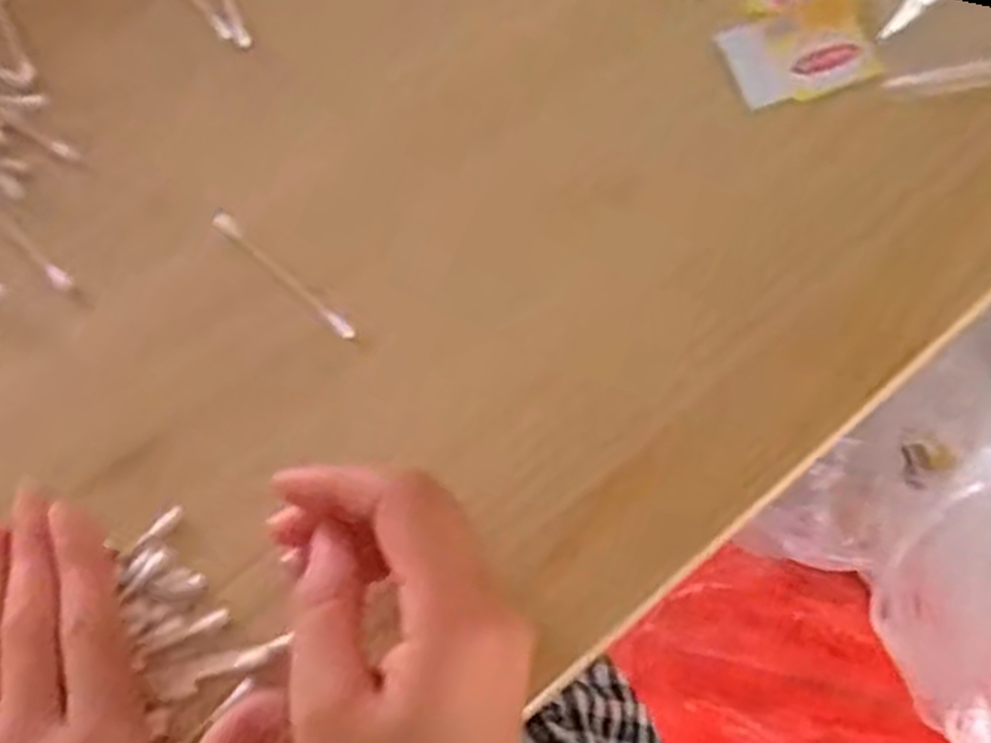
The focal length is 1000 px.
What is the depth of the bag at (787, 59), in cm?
39.8
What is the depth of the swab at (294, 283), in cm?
36.8
